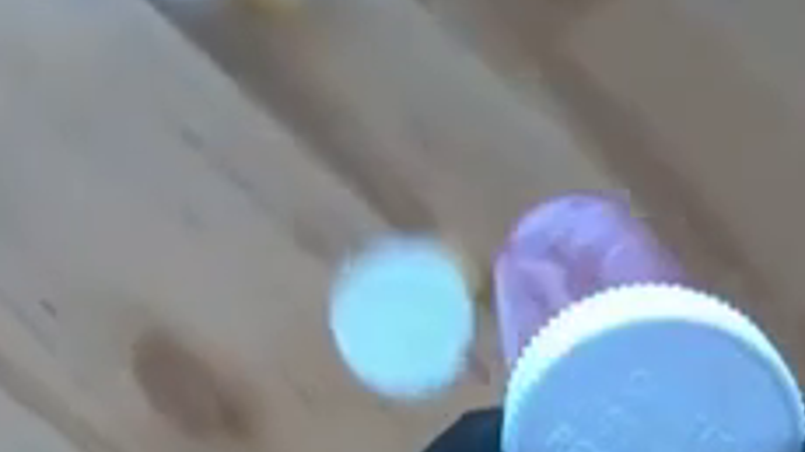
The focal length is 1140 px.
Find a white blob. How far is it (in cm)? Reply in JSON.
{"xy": [404, 289], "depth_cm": 21.6}
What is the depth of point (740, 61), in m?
0.269
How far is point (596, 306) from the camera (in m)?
0.095
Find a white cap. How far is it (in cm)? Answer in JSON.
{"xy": [652, 404], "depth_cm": 9.4}
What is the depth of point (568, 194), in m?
0.273
